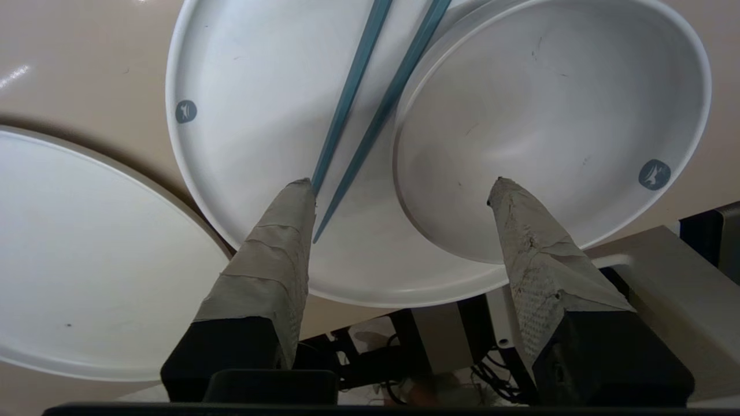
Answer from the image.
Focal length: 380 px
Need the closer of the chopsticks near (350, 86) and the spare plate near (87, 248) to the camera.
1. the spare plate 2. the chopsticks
2. the chopsticks
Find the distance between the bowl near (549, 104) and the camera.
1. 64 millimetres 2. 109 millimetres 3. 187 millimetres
3. 187 millimetres
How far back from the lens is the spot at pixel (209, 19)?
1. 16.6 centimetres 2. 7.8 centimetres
1. 16.6 centimetres
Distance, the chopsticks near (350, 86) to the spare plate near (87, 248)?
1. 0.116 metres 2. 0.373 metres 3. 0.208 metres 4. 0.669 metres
3. 0.208 metres
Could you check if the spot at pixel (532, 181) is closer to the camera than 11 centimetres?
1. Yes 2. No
2. No
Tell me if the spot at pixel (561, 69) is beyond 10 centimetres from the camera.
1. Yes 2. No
1. Yes
